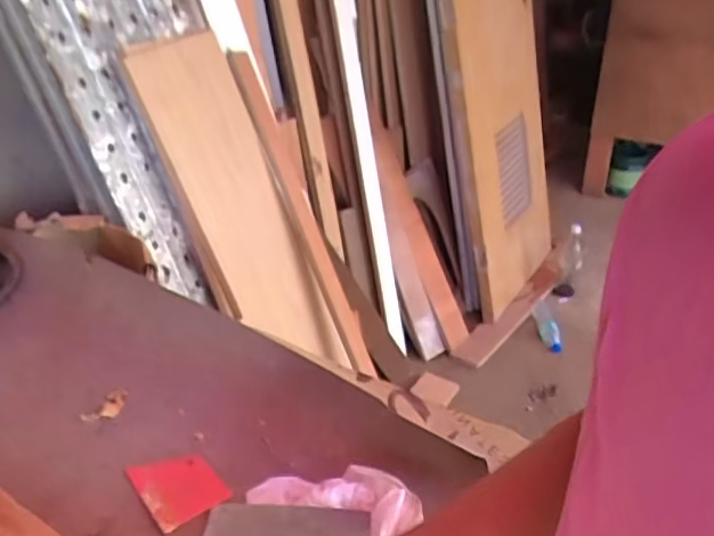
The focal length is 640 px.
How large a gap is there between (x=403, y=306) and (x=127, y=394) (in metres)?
1.330

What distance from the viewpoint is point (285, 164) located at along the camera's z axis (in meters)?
1.553

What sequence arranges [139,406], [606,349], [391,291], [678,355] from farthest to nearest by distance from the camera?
[391,291] > [139,406] > [606,349] > [678,355]

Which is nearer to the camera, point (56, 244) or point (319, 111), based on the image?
point (56, 244)

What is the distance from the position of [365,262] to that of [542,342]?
2.348 ft

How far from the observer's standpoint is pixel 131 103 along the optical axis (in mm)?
1173

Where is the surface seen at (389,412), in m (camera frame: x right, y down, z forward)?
(0.034, 0.155, 0.684)

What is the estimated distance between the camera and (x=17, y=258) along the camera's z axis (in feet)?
3.461

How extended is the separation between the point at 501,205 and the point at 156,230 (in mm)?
1301

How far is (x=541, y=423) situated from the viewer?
1744 millimetres

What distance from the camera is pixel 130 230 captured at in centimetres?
118.7

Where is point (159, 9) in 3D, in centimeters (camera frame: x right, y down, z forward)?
(-37.5, -48.8, 120.9)

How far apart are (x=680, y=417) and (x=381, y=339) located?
1.764 meters

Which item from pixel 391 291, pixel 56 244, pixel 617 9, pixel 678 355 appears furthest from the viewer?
pixel 617 9

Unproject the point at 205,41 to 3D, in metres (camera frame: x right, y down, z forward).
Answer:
(-0.293, -0.437, 1.238)

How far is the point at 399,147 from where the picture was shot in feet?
6.600

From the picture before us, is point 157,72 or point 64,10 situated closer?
point 64,10

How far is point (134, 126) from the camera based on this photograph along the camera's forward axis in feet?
3.846

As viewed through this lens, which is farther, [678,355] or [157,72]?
[157,72]

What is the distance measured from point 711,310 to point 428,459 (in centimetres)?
47.2

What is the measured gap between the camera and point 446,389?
6.613 feet

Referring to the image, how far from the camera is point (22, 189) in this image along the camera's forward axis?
4.420ft

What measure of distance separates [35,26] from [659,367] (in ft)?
3.610
